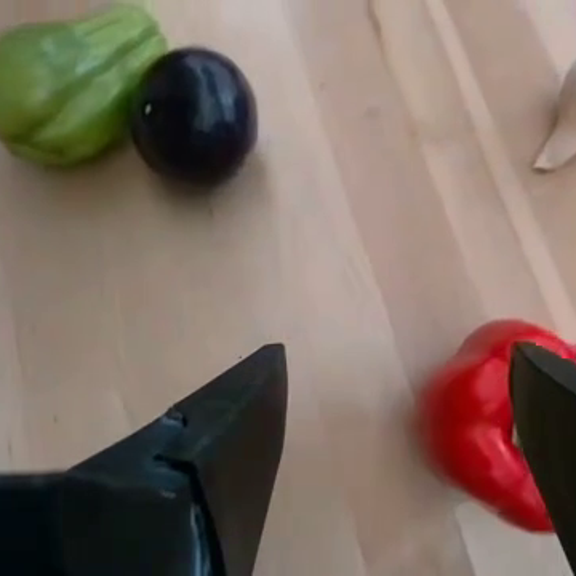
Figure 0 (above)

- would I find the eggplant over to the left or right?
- Left.
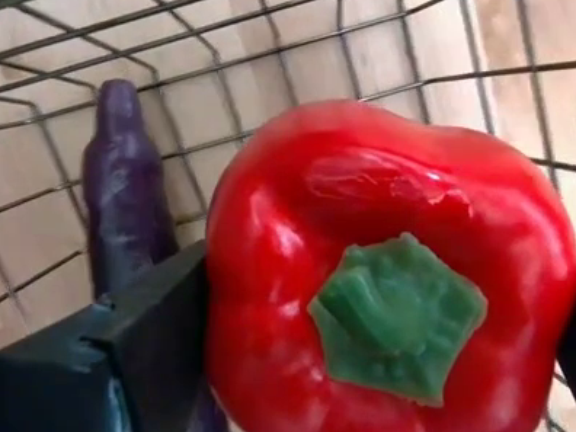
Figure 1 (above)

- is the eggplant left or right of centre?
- Left.
